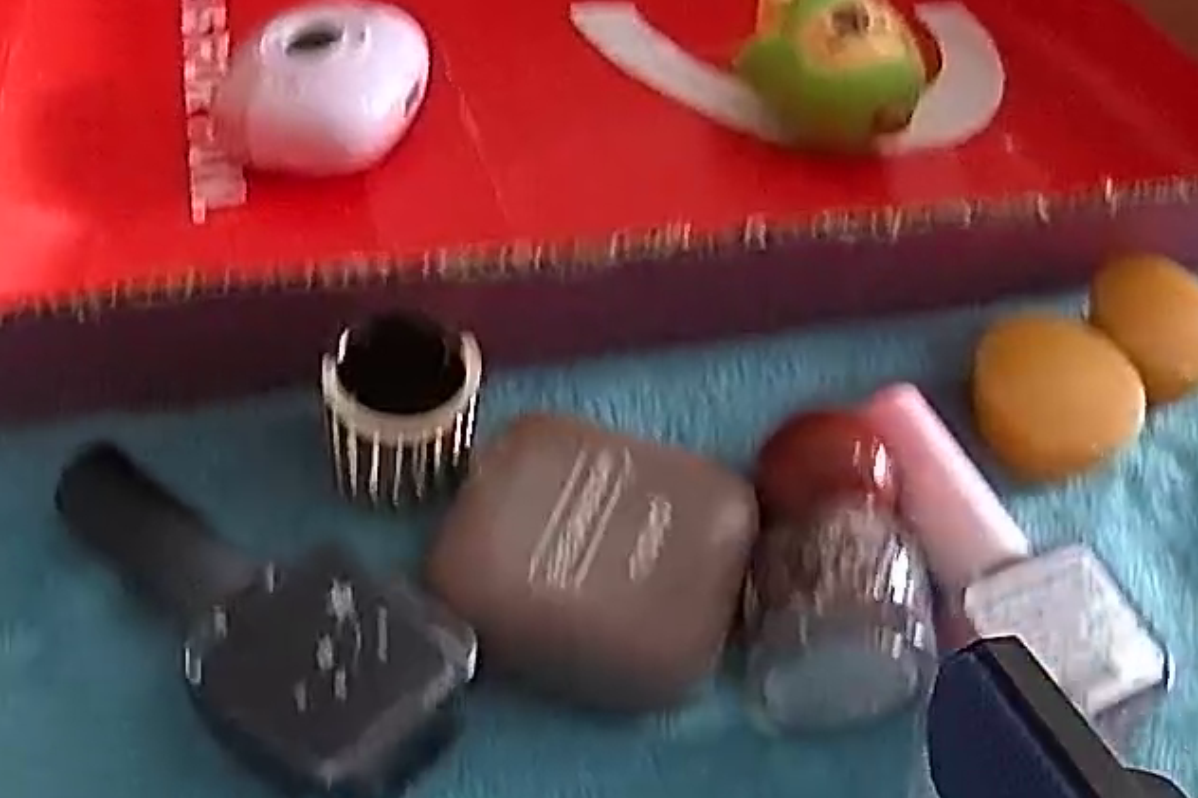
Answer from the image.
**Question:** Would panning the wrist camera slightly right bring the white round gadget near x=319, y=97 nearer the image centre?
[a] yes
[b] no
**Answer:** [b] no

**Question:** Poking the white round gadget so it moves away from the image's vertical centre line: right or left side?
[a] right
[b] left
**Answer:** [a] right

